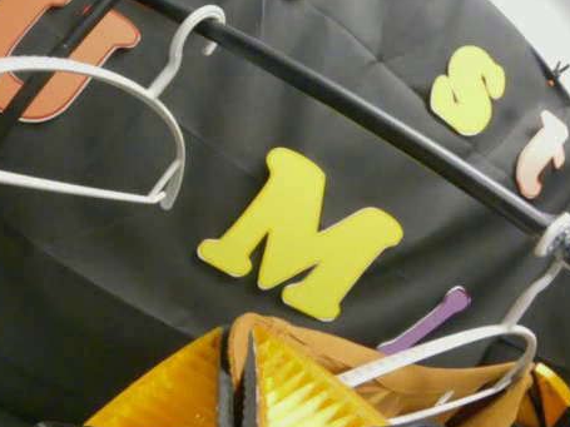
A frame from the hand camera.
Q: Less than 50 cm between the lens and the black rail at pixel (395,134)?
A: Yes
Q: Is it more than 200 cm from the camera to pixel (348,253)?
A: No
Q: Can you tell me whether pixel (435,160) or pixel (523,80) is closer to the camera?
A: Should be pixel (435,160).
Q: Kindly provide the distance between pixel (274,84) and the black rail at pixel (395,134). (in centimeters)
A: The distance is about 49.2 cm.
Q: In terms of distance to the camera, which is greater: pixel (274,84) or pixel (306,417)?
A: Pixel (274,84) is further.
Q: What's the straight distance from pixel (172,279) over to pixel (157,56)? (in centimeters)
A: Around 44.1 cm, point to point.
Q: i need the depth for pixel (172,279)
(in centimeters)
A: It's roughly 68.0 cm from the lens.
